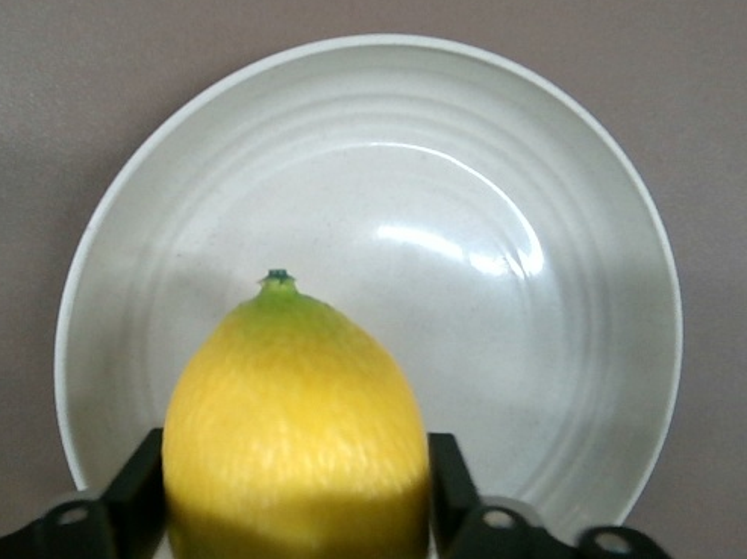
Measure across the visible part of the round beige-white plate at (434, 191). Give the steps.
True span ≈ 18.4 cm
Edge pixels: (80, 243), (680, 308)
Span in pixels = √((680 − 80)² + (308 − 243)²) = 604 px
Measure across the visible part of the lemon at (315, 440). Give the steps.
True span ≈ 5.5 cm
Edge pixels: (164, 440), (425, 440)
Span in pixels = 425 − 164 = 261 px
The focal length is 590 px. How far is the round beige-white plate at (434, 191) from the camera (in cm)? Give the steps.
Distance from the camera = focal length × true span / span in pixels = 590 × 18.4 / 604 = 18.0 cm
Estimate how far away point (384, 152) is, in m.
0.188
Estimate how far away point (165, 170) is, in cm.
16.5
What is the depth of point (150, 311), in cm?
17.8
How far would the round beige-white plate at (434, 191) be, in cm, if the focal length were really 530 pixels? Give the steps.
Distance from the camera = focal length × true span / span in pixels = 530 × 18.4 / 604 = 16.1 cm
